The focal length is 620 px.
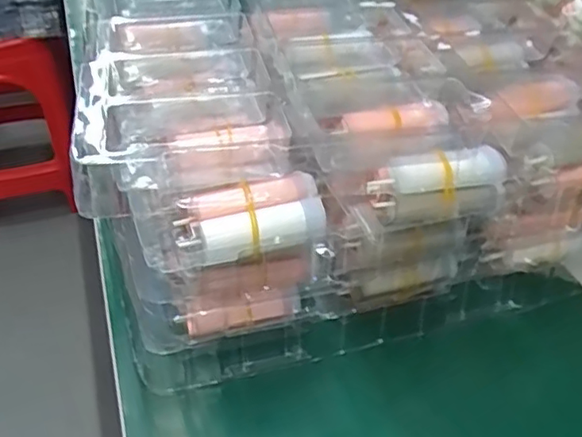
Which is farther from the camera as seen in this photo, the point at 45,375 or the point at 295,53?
the point at 45,375

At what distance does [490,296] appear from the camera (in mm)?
394

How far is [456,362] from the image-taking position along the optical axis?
42.1 cm

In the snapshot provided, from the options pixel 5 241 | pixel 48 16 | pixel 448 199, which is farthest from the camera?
pixel 5 241

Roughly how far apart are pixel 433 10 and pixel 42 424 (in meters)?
0.923

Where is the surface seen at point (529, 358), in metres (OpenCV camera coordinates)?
(0.165, 0.097, 0.439)

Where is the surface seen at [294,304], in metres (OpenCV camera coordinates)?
(0.002, 0.045, 0.325)

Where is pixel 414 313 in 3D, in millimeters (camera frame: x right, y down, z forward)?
(72, 55, 366)

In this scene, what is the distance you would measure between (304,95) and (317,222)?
0.277 ft

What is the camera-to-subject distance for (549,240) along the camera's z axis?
38.5 cm

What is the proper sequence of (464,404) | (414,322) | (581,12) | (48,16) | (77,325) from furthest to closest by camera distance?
1. (77,325)
2. (48,16)
3. (464,404)
4. (581,12)
5. (414,322)

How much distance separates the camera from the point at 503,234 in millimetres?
382

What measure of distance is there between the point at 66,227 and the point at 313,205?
39.59 inches

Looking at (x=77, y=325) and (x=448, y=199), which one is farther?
(x=77, y=325)

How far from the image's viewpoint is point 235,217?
0.281 metres

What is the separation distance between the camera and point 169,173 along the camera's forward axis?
0.312 m

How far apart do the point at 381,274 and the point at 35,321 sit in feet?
2.856

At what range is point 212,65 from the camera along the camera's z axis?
384 mm

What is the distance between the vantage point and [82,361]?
1030 millimetres

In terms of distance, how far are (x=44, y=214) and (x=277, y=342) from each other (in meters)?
0.937

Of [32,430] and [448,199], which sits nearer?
[448,199]

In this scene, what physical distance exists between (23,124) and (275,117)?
1.029 m

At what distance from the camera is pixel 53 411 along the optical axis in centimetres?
103.6
